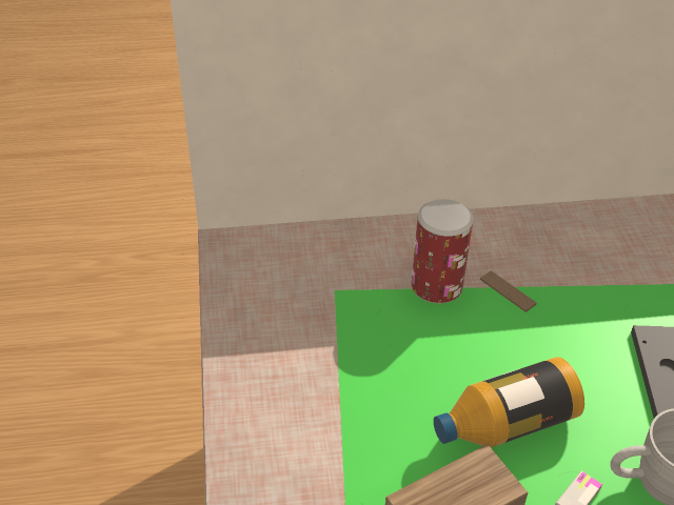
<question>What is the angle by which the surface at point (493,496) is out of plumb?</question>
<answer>Roughly 90°.</answer>
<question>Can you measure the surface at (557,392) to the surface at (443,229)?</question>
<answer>Roughly 23cm.</answer>
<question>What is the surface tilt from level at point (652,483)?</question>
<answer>Roughly 82°.</answer>
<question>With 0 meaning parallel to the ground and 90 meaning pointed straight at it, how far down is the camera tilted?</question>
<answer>Roughly 43°.</answer>
